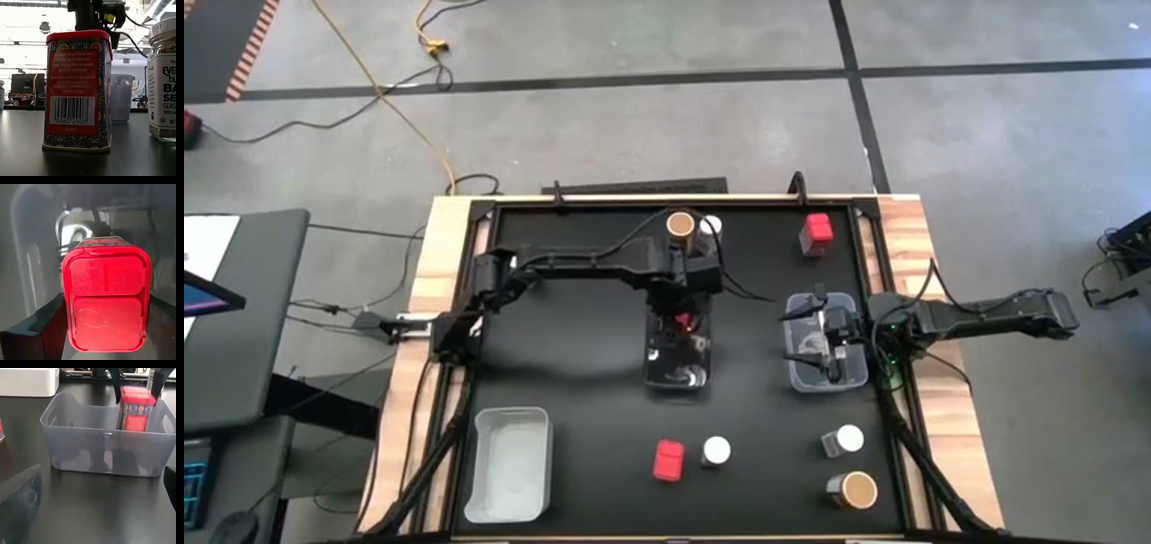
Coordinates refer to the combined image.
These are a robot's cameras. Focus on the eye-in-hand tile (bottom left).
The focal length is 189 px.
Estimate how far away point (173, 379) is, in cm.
77.3
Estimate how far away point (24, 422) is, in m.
0.44
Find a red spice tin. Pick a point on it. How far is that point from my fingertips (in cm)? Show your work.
Where the fingertips would meet: at (106, 472), depth ≈ 10.9 cm
Red spice tin: at (136, 408), depth ≈ 28.2 cm
Forward = object depth - fingertip depth = 28.2 - 10.9 = 17.3 cm
Right of the fingertips ≈ 6.3 cm
Down from the fingertips ≈ -6.5 cm
Distance = sqrt(forward^2 + right^2 + down^2) = sqrt(17.3^2 + 6.3^2 + (-6.5)^2) = 19.5 cm
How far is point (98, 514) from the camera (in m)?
0.24
